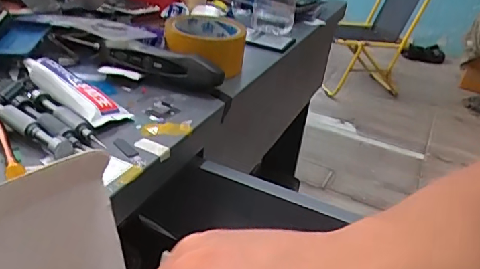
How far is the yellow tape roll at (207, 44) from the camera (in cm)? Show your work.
Edges: (163, 35), (246, 35)
Physical span ≈ 10.2 cm
Span in the image = 246 − 163 = 83 px
Focal length ≈ 470 px
Depth = focal length × physical span / span in the image = 470 × 10.2 / 83 = 57.8 cm
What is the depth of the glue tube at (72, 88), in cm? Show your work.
Edges: (27, 58), (116, 121)
Physical span ≈ 10.5 cm
Span in the image = √((116 − 27)² + (121 − 58)²) = 109 px
Depth = focal length × physical span / span in the image = 470 × 10.5 / 109 = 45.3 cm
